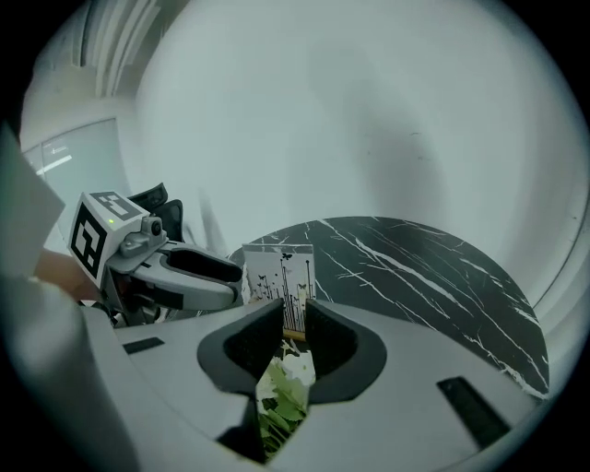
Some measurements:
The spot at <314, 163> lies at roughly 0.477 meters from the camera.
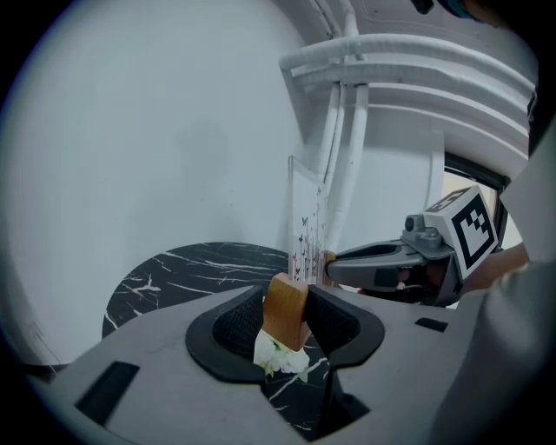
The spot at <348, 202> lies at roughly 0.720 meters from the camera.
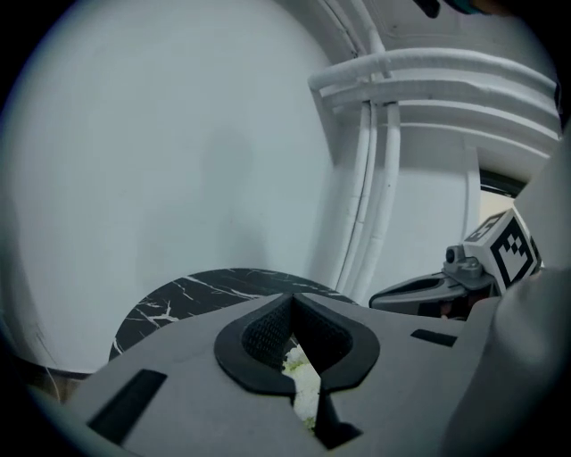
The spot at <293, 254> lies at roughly 0.902 meters from the camera.
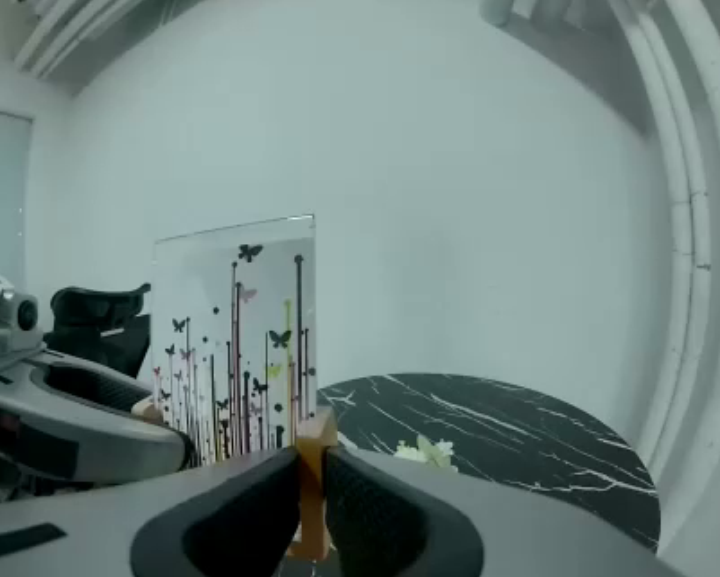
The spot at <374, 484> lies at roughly 0.075 meters from the camera.
